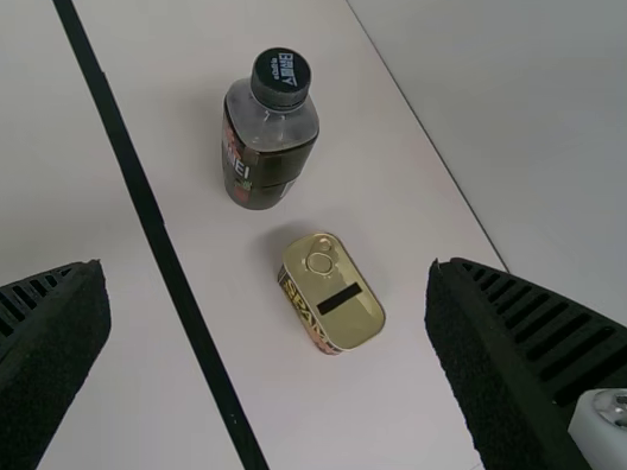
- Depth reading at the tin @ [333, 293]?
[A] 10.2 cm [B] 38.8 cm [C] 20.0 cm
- B
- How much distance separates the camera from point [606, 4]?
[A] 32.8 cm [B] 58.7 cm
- A
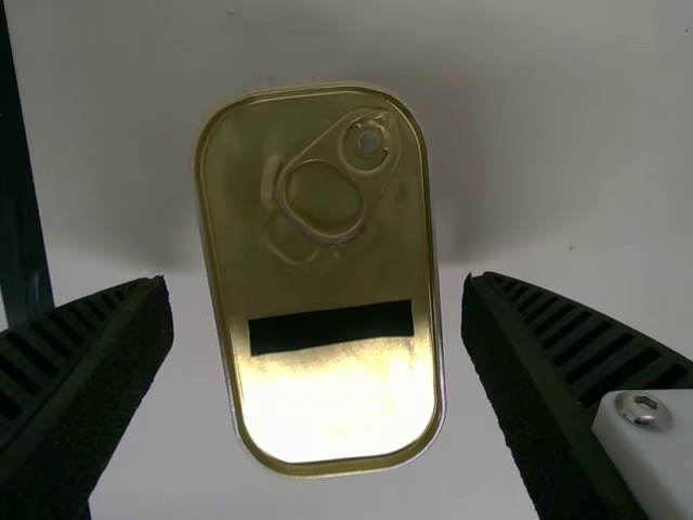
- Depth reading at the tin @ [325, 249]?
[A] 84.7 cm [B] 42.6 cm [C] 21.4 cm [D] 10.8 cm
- D
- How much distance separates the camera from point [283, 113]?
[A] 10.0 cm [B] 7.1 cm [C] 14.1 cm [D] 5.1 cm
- A
